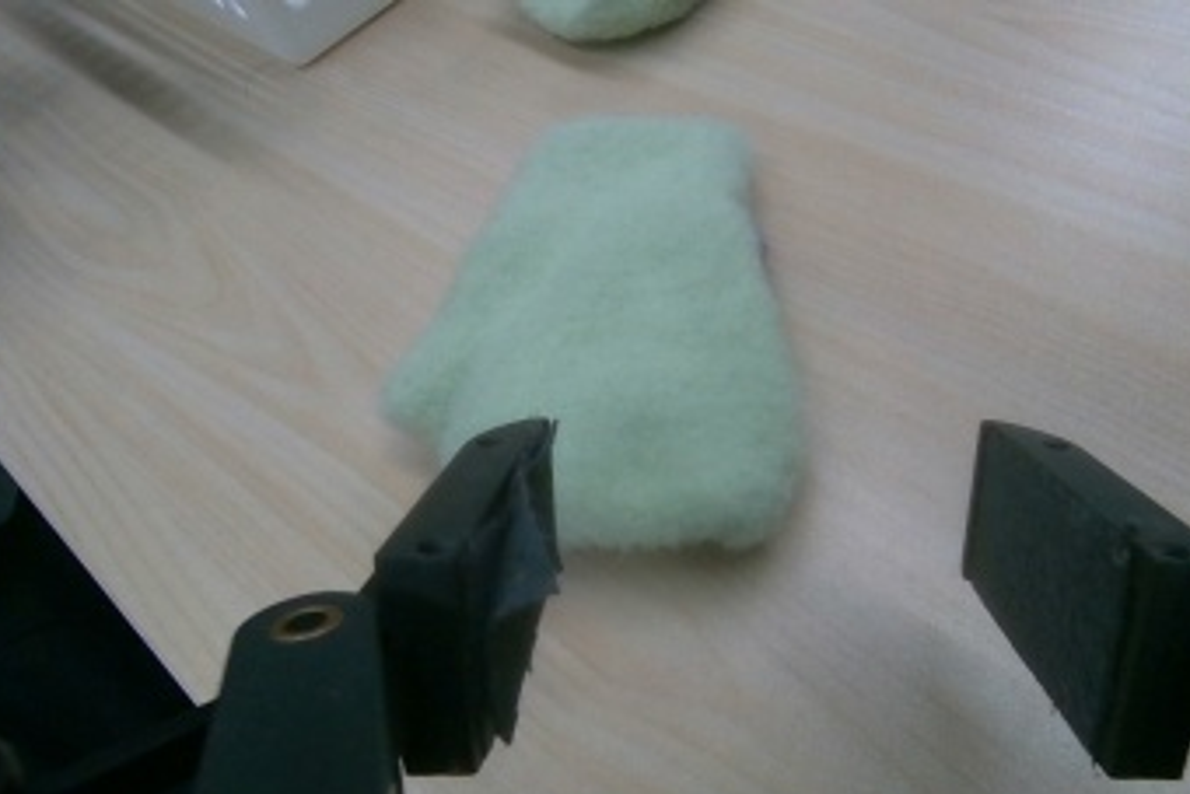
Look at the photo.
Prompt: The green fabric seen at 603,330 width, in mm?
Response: about 80mm

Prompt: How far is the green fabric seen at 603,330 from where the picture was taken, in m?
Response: about 0.160m

